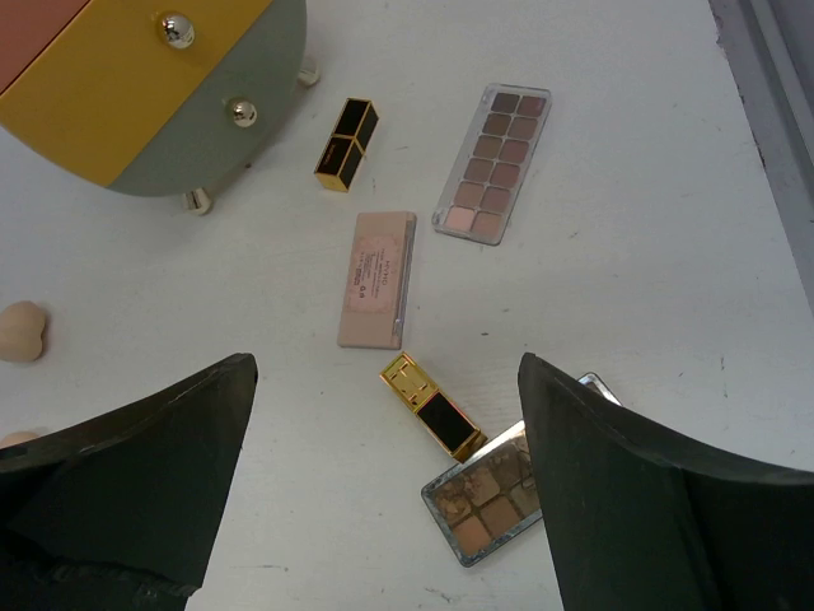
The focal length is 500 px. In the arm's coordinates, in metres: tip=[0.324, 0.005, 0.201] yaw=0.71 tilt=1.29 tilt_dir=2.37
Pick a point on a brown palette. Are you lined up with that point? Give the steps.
Brown palette: pixel (496, 505)
Going straight down, the gripper lands at: (472, 438)
Error right in the image ≈ 0.008 m
Error up in the image ≈ -0.036 m
Image right, in the arm's axes = (cos(yaw), sin(yaw)) = (cos(0.71), sin(0.71)) = (0.758, 0.652)
Image up, in the arm's axes = (-sin(yaw), cos(yaw)) = (-0.652, 0.758)
Move = error right · image right + error up · image up = 0.008 · (0.758, 0.652) + (-0.036) · (-0.652, 0.758) = (0.030, -0.022) m
Target = tip + move = (0.324, 0.005) + (0.030, -0.022) = (0.354, -0.017) m
Length of the move = √(0.030² + (-0.022)²) = 0.037 m
Lined up (within 0.02 m)? 0.037 ≥ 0.02, so no
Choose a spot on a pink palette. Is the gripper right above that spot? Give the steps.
Pink palette: pixel (378, 279)
Going straight down, the gripper lands at: (472, 438)
Error right in the image ≈ -0.066 m
Error up in the image ≈ 0.117 m
Image right, in the arm's axes = (cos(yaw), sin(yaw)) = (cos(0.71), sin(0.71)) = (0.758, 0.652)
Image up, in the arm's axes = (-sin(yaw), cos(yaw)) = (-0.652, 0.758)
Move = error right · image right + error up · image up = -0.066 · (0.758, 0.652) + 0.117 · (-0.652, 0.758) = (-0.126, 0.046) m
Target = tip + move = (0.324, 0.005) + (-0.126, 0.046) = (0.198, 0.051) m
Length of the move = √((-0.126)² + 0.046²) = 0.134 m
Lined up (within 0.02 m)? 0.134 ≥ 0.02, so no
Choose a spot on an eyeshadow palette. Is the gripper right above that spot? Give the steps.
Eyeshadow palette: pixel (494, 163)
Going straight down, the gripper lands at: (472, 438)
Error right in the image ≈ 0.022 m
Error up in the image ≈ 0.202 m
Image right, in the arm's axes = (cos(yaw), sin(yaw)) = (cos(0.71), sin(0.71)) = (0.758, 0.652)
Image up, in the arm's axes = (-sin(yaw), cos(yaw)) = (-0.652, 0.758)
Move = error right · image right + error up · image up = 0.022 · (0.758, 0.652) + 0.202 · (-0.652, 0.758) = (-0.115, 0.167) m
Target = tip + move = (0.324, 0.005) + (-0.115, 0.167) = (0.209, 0.172) m
Length of the move = √((-0.115)² + 0.167²) = 0.203 m
Lined up (within 0.02 m)? 0.203 ≥ 0.02, so no
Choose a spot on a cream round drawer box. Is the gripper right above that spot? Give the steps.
Cream round drawer box: pixel (153, 88)
Going straight down, the gripper lands at: (472, 438)
Error right in the image ≈ -0.188 m
Error up in the image ≈ 0.221 m
Image right, in the arm's axes = (cos(yaw), sin(yaw)) = (cos(0.71), sin(0.71)) = (0.758, 0.652)
Image up, in the arm's axes = (-sin(yaw), cos(yaw)) = (-0.652, 0.758)
Move = error right · image right + error up · image up = -0.188 · (0.758, 0.652) + 0.221 · (-0.652, 0.758) = (-0.287, 0.045) m
Target = tip + move = (0.324, 0.005) + (-0.287, 0.045) = (0.037, 0.050) m
Length of the move = √((-0.287)² + 0.045²) = 0.291 m
Lined up (within 0.02 m)? 0.291 ≥ 0.02, so no
